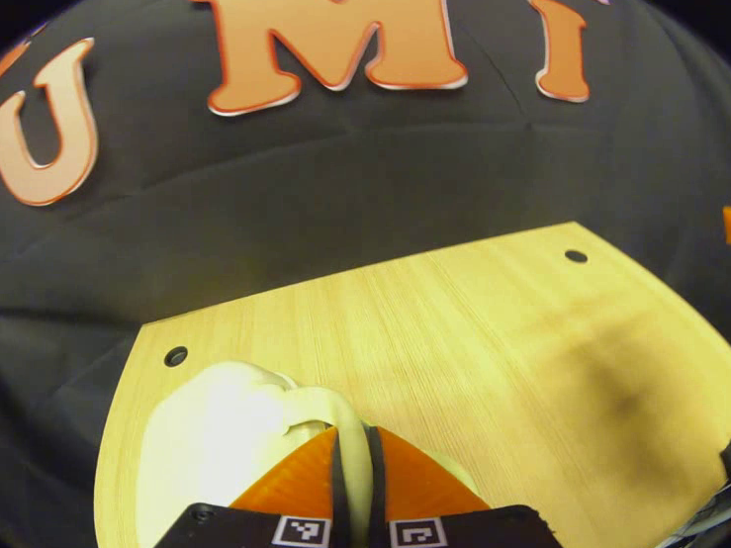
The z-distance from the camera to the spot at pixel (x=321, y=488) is 0.081 m.
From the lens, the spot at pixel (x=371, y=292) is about 0.622 m away.
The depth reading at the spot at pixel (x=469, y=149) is 0.502 m.
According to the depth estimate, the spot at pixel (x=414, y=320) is 0.533 m from the camera.
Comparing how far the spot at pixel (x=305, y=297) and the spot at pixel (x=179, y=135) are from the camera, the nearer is the spot at pixel (x=179, y=135).
